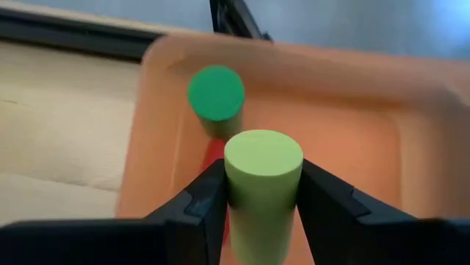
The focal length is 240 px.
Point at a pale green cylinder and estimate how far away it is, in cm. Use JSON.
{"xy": [262, 173], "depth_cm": 8.0}
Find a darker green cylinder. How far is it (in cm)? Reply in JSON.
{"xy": [214, 96], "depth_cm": 11.0}
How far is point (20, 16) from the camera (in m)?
0.176
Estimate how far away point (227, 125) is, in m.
0.117
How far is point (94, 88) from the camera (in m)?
0.180
